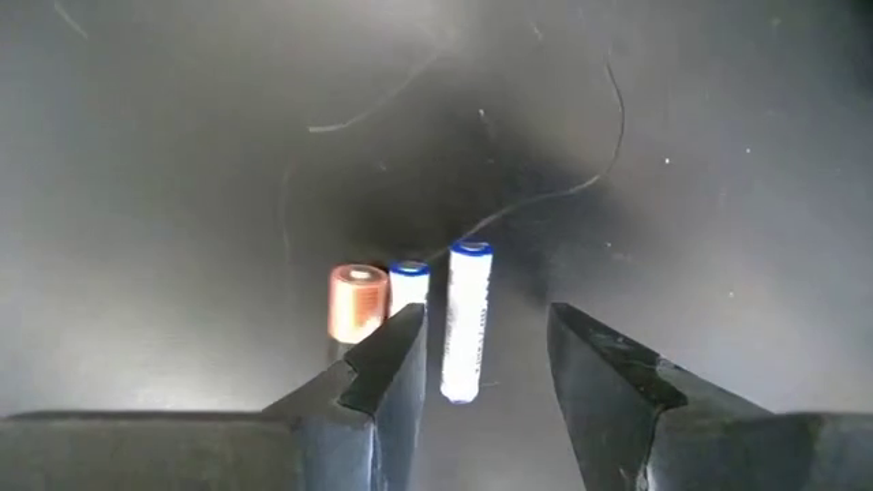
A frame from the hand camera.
By how much, and which way, is the white battery at x=464, y=323 off to the side of the gripper?
Answer: 0.5 cm to the left.
What distance is the white battery at x=464, y=323 from the camera at?
Answer: 11.2 cm.
